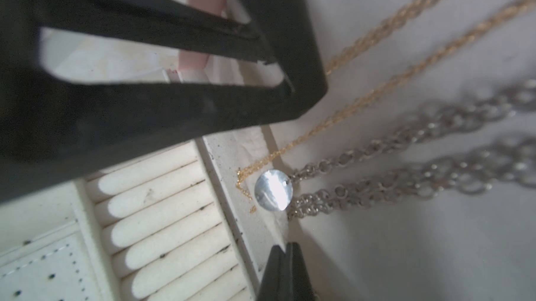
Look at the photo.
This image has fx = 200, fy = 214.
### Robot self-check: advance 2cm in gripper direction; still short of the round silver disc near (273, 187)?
no

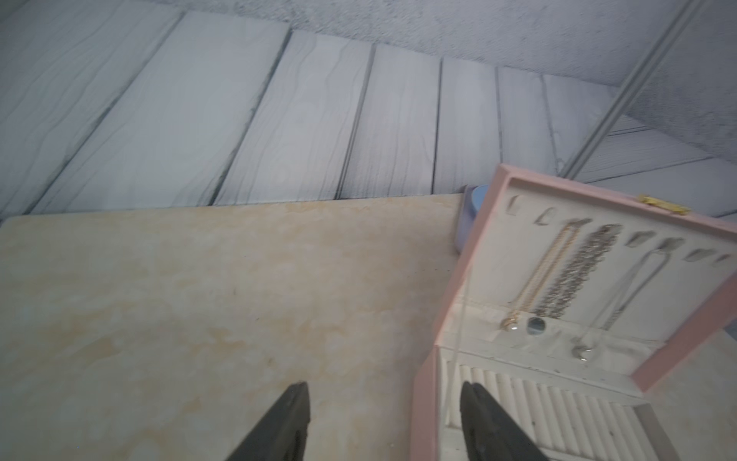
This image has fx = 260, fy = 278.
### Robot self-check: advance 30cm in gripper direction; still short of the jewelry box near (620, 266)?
no

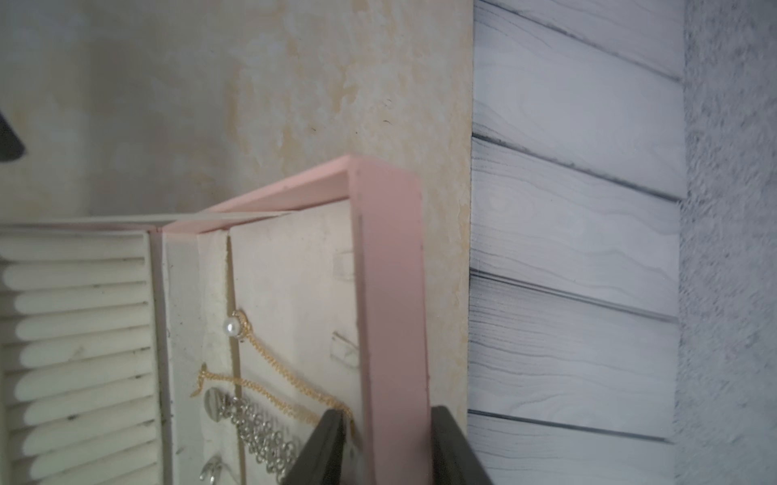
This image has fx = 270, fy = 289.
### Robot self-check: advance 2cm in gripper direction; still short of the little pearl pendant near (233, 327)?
yes

